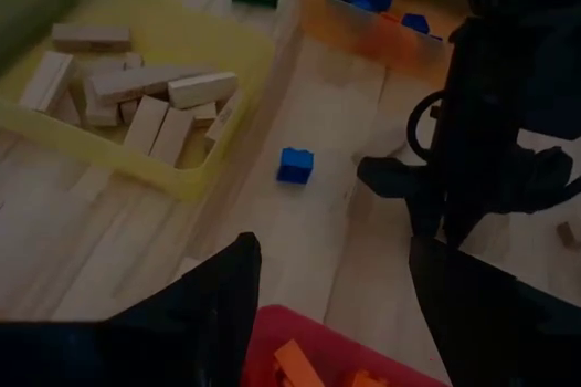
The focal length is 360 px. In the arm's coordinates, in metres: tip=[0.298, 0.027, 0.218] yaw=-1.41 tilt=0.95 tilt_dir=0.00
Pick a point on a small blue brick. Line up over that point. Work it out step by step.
Small blue brick: pixel (297, 159)
Spot straight below the gripper: (266, 352)
Gap right in the image ≈ 0.018 m
Gap up in the image ≈ 0.173 m
Image right, in the arm's axes = (cos(yaw), sin(yaw)) = (cos(-1.41), sin(-1.41)) = (0.160, -0.987)
Image up, in the arm's axes = (-sin(yaw), cos(yaw)) = (0.987, 0.160)
Move = gap right × image right + gap up × image up = 0.018 × (0.160, -0.987) + 0.173 × (0.987, 0.160) = (0.174, 0.010) m
New position = tip + move = (0.298, 0.027) + (0.174, 0.010) = (0.472, 0.037) m
Length of the move = √(0.174² + 0.010²) = 0.174 m
Already lined up (within 0.02 m)? 0.174 ≥ 0.02, so no
